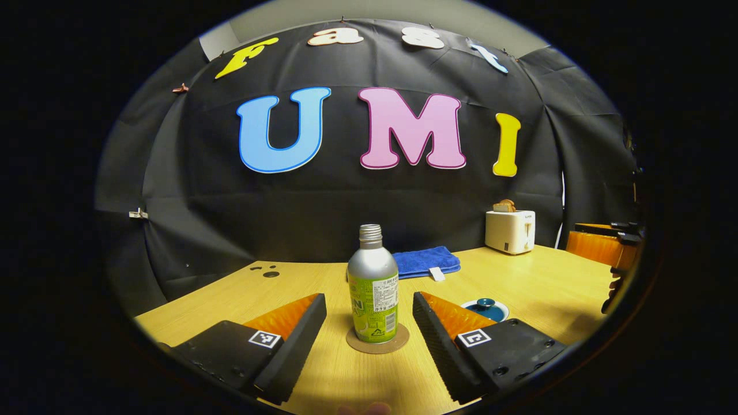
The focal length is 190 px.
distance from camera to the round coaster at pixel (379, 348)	18 centimetres
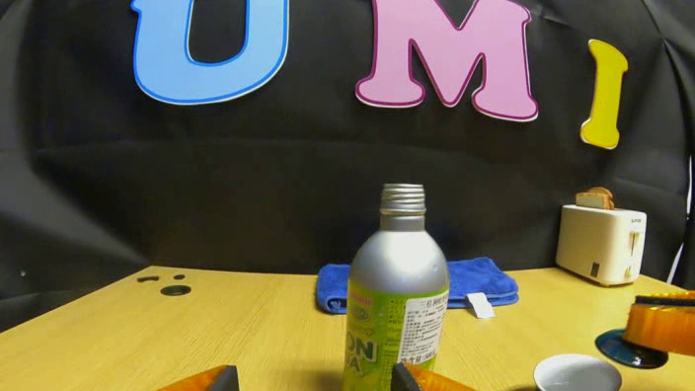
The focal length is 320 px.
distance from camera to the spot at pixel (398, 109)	48 centimetres
